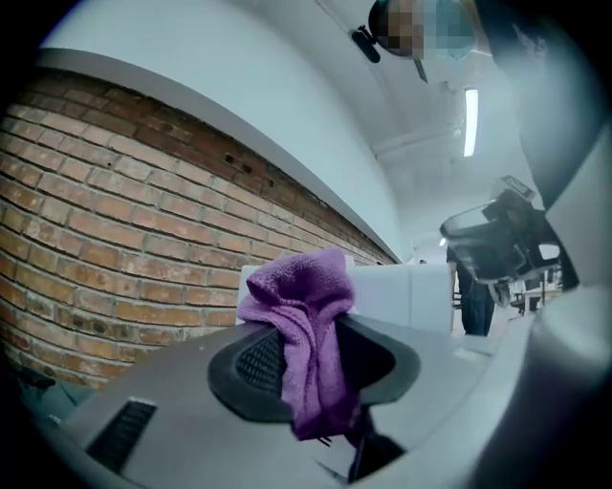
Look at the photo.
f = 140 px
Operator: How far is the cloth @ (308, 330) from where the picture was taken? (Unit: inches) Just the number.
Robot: 3.0
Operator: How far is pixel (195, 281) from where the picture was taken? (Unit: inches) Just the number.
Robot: 13.2
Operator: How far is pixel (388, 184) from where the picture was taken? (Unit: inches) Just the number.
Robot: 94.3
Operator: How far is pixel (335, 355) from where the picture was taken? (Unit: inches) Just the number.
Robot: 3.0
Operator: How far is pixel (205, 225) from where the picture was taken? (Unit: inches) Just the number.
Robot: 14.7
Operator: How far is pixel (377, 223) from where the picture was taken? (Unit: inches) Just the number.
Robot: 50.4
